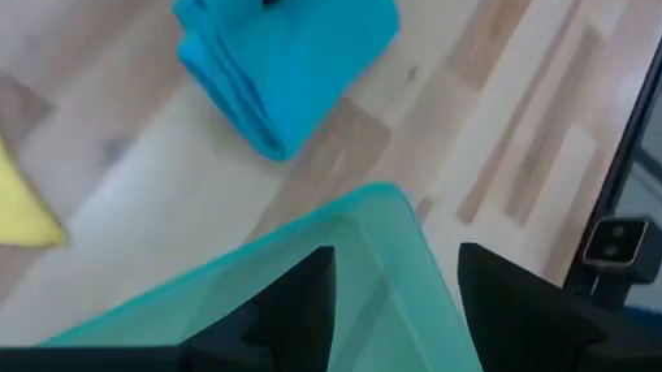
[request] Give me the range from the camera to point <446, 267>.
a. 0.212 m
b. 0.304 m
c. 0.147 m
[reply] b
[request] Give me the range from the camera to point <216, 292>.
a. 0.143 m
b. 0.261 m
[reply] b
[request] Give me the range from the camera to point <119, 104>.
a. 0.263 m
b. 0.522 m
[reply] a
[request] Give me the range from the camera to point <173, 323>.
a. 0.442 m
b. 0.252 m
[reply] b
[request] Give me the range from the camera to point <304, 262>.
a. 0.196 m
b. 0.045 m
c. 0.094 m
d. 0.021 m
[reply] c
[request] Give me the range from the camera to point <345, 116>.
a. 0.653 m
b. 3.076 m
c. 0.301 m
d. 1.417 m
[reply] c
